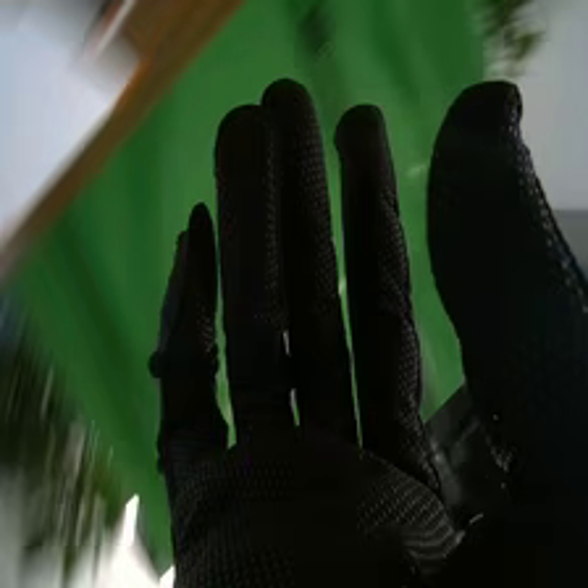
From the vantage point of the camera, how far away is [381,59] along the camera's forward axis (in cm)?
123.5

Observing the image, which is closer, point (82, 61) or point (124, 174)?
point (82, 61)

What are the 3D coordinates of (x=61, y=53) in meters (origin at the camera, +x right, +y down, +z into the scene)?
(-0.166, -0.095, 0.208)

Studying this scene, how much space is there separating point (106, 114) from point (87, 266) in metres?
1.12

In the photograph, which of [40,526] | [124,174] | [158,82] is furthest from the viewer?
[40,526]

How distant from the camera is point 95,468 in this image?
2.42 meters

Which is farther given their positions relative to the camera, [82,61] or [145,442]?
[145,442]

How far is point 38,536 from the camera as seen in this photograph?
7.424 feet

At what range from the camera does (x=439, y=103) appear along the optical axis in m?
1.26

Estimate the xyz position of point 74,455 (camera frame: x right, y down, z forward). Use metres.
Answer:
(-1.790, 0.743, 2.368)

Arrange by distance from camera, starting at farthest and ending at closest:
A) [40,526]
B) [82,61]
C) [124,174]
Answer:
[40,526] → [124,174] → [82,61]

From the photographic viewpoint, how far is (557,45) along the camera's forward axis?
2.30 m

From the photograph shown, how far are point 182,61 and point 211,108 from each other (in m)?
0.94

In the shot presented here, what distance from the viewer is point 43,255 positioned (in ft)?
3.83

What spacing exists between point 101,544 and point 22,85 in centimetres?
294.0

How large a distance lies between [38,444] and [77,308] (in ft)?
5.47

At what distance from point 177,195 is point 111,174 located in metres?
0.25

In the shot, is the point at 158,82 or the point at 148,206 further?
the point at 148,206

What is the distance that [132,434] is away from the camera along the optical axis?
4.151 ft

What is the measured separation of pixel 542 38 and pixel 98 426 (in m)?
3.31

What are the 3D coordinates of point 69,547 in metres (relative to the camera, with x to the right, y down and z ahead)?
(-1.825, 1.155, 2.361)

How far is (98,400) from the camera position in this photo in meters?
1.24

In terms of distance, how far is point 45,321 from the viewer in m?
1.18
